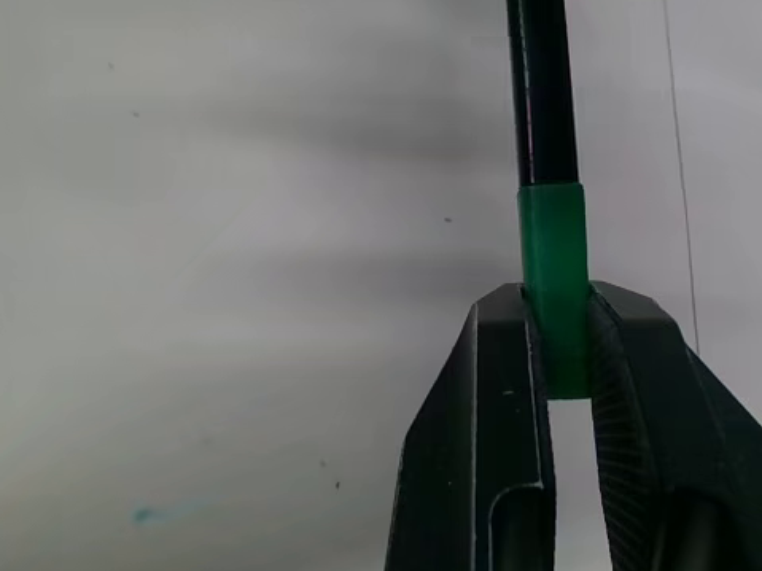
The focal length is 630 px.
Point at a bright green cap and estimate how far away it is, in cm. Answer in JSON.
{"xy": [552, 258], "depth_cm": 9.3}
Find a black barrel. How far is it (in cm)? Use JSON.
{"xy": [538, 61], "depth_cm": 9.9}
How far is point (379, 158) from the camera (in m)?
0.204
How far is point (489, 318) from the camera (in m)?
0.080
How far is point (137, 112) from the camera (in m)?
0.174
